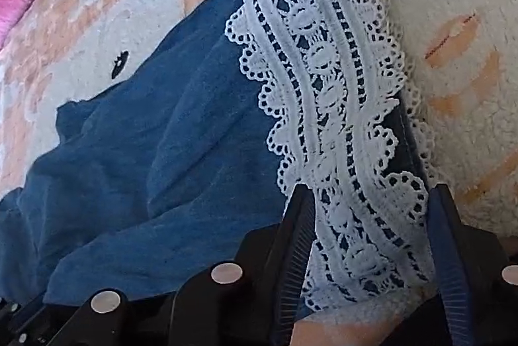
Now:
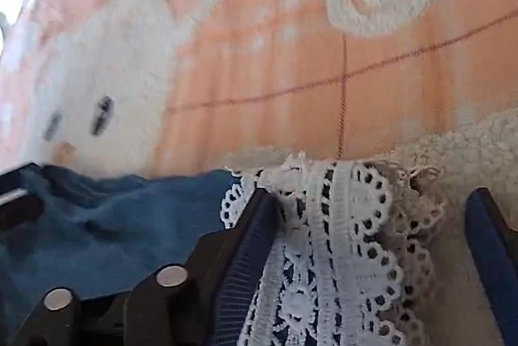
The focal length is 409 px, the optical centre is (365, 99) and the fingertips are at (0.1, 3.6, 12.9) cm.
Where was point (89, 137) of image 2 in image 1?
[111, 80]
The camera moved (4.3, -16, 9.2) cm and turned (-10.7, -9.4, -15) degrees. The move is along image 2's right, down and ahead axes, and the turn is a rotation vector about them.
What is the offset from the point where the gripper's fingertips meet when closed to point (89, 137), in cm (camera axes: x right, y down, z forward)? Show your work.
In image 1: (111, 80)
Lens distortion: too large to triangulate
Estimated depth ~ 25.4 cm
Right of the camera ~ -20.7 cm
Down from the camera ~ 2.8 cm
Offset = (right, down, depth) - fingertips = (-20.7, 2.8, 25.4) - (0.1, 3.6, 12.9) = (-20.8, -0.8, 12.5) cm
Is that point where the fingertips would close? no
